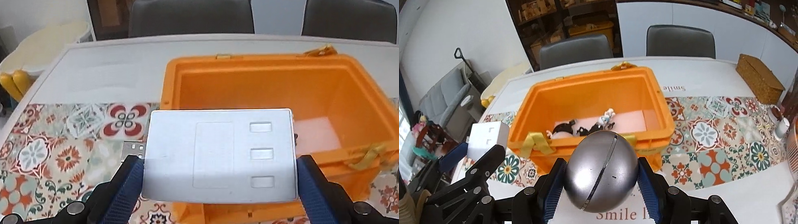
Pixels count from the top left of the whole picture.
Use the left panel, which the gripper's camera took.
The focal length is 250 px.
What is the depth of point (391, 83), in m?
0.554
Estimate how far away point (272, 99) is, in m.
0.393
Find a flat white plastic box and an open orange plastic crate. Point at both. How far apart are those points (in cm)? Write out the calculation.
Flat white plastic box: at (220, 156), depth ≈ 11.6 cm
Open orange plastic crate: at (376, 103), depth ≈ 29.4 cm
Offset across the image ≈ 21.7 cm
Depth offset = 29.4 - 11.6 = 17.8 cm
Total distance = √(offset across the image² + depth offset²) = √(21.7² + 17.8²) = 28.1 cm
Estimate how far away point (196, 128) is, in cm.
12.3
